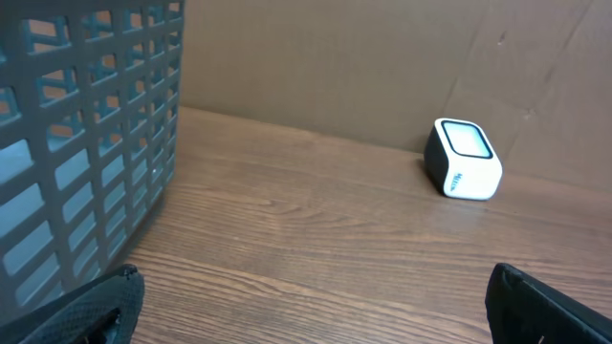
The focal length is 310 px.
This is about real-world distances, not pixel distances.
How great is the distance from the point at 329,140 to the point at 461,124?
0.767 feet

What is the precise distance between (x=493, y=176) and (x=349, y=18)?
1.145 ft

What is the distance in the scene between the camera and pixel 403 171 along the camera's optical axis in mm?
543

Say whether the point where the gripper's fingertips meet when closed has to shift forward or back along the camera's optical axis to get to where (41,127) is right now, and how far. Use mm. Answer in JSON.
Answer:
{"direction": "forward", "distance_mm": 42}

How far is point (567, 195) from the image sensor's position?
1.842ft

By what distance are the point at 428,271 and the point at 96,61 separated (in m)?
0.35

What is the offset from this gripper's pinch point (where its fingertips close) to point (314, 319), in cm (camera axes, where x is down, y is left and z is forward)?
(9.6, -0.7, 17.7)

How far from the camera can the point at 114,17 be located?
0.555ft

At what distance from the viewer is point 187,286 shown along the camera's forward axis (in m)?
0.28

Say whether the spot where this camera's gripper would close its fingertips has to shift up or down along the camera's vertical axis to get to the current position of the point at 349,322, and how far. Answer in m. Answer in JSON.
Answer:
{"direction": "down", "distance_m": 0.100}

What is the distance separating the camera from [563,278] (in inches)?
14.51

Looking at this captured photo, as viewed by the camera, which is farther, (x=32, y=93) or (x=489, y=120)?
(x=489, y=120)

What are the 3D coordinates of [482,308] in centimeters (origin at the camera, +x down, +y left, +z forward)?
(13.8, -17.8, 31.2)

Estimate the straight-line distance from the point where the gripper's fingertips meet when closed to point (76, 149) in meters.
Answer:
0.15

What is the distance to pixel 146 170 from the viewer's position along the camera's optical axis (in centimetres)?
26.5

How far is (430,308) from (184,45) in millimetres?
602

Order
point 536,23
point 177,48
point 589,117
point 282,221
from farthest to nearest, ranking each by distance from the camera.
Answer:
1. point 589,117
2. point 536,23
3. point 282,221
4. point 177,48

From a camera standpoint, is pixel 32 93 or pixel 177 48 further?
pixel 177 48

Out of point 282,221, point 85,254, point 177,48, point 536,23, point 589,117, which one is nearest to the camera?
point 85,254

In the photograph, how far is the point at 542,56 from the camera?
510 millimetres

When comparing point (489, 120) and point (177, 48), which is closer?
point (177, 48)

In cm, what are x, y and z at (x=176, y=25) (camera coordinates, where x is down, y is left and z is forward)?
(-12.4, 11.0, 25.9)

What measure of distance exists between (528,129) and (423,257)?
38.6 centimetres

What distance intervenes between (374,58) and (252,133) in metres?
0.26

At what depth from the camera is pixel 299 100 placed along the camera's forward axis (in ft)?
2.02

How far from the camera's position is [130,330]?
0.280 ft

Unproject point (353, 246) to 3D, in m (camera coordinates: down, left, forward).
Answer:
(0.085, -0.053, 0.361)
